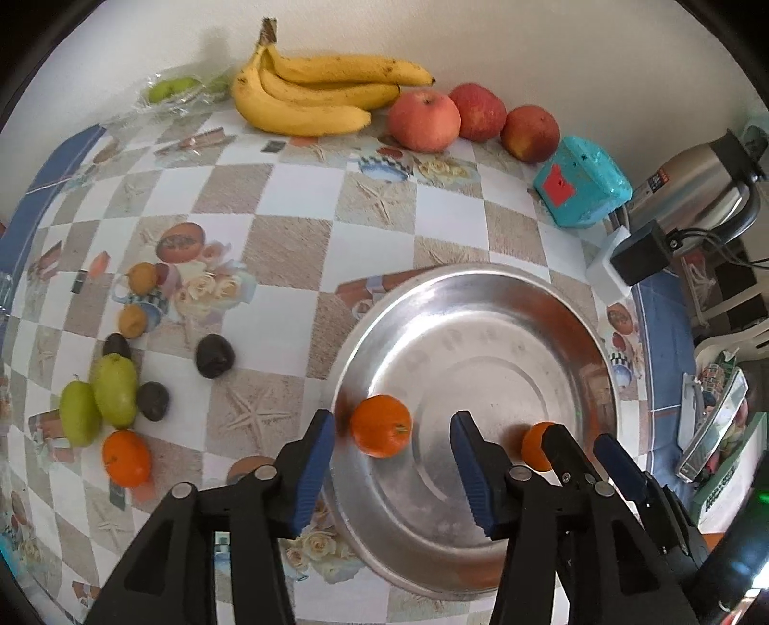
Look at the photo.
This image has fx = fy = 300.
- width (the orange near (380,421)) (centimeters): 3.4
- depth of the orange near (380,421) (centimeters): 15.6
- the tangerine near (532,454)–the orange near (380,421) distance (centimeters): 10.8
